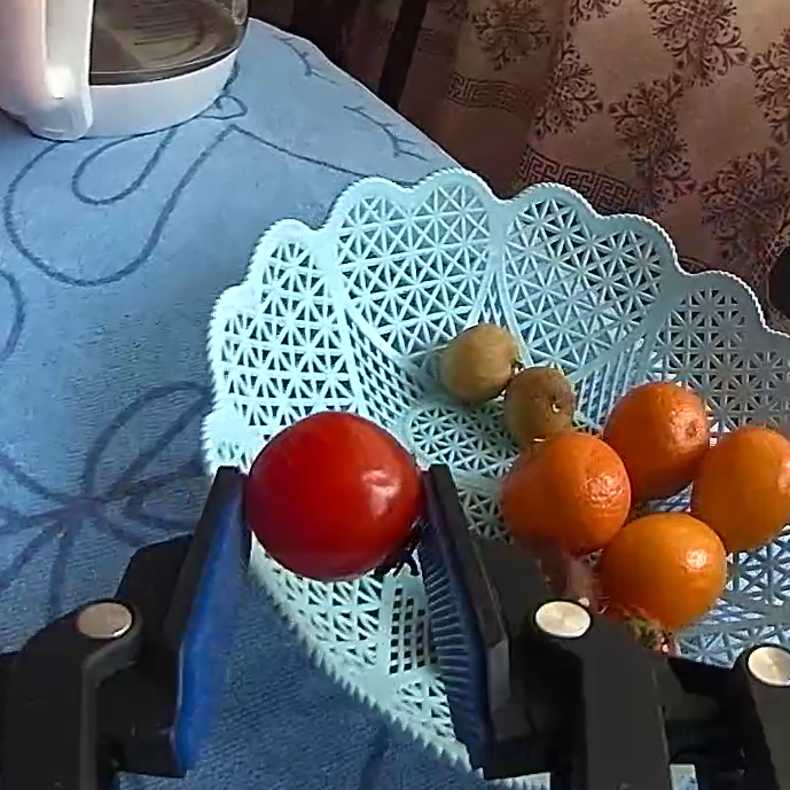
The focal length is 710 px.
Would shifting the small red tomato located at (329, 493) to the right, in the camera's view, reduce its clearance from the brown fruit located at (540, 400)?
Yes.

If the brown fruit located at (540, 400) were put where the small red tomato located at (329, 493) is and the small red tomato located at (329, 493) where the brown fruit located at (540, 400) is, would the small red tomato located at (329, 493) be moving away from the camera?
Yes.

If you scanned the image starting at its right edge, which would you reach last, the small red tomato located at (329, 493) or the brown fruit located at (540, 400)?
The small red tomato.

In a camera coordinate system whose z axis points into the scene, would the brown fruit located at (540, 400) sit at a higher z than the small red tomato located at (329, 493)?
Yes.

